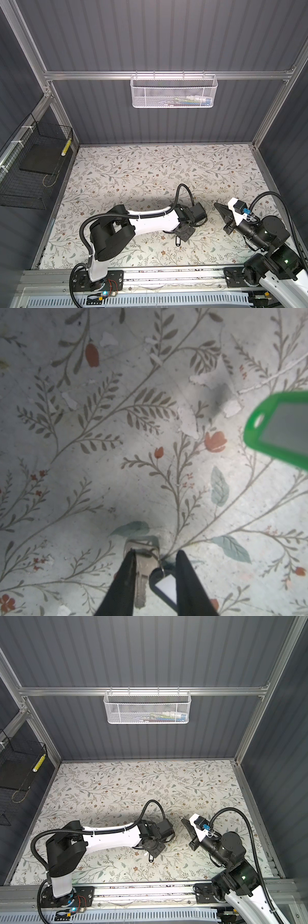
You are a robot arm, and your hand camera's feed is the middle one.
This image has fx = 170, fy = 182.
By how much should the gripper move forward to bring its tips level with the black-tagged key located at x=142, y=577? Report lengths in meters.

about 0.007 meters

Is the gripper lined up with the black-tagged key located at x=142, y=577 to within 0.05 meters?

yep

